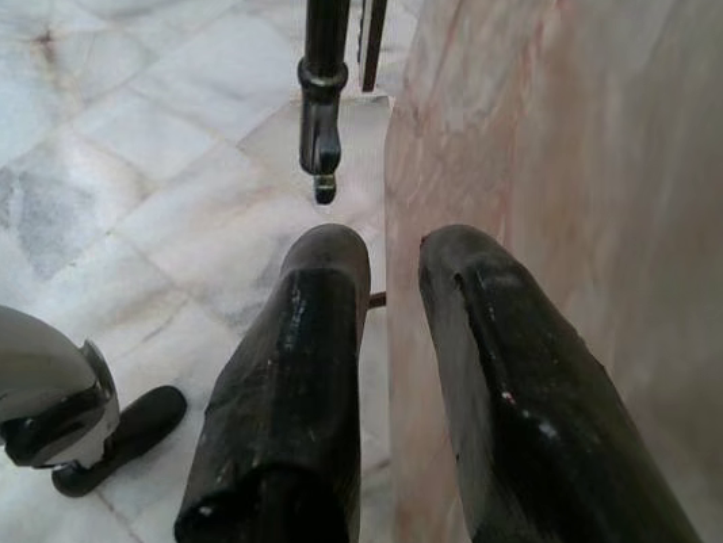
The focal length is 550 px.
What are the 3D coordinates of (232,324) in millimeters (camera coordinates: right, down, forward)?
(-211, 86, 898)

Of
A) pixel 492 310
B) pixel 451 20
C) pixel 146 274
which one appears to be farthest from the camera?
pixel 146 274

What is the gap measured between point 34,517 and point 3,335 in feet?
1.716

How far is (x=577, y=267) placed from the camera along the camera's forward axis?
0.202m

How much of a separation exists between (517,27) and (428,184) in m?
0.193

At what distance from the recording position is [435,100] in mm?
445

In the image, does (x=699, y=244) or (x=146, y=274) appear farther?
(x=146, y=274)

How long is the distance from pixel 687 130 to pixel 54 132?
1.167 meters

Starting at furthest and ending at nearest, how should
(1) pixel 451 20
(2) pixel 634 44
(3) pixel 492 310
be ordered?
(1) pixel 451 20 → (2) pixel 634 44 → (3) pixel 492 310

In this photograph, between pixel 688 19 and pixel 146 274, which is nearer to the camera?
pixel 688 19

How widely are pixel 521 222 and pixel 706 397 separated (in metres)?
0.133

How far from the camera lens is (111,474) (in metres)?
0.766

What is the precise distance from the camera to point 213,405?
7.0 cm

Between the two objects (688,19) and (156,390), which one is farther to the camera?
(156,390)

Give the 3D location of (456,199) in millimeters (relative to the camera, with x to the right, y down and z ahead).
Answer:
(64, -49, 365)

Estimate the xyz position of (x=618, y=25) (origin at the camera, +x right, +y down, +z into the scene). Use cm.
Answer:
(8.9, -8.5, 18.1)

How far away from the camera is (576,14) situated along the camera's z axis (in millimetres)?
211

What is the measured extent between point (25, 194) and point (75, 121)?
0.184 meters

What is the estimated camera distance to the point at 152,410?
798 millimetres

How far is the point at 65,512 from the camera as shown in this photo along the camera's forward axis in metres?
0.757

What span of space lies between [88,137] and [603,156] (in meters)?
1.089

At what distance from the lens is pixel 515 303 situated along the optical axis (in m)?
0.073

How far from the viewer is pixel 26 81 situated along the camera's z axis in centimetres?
111.5
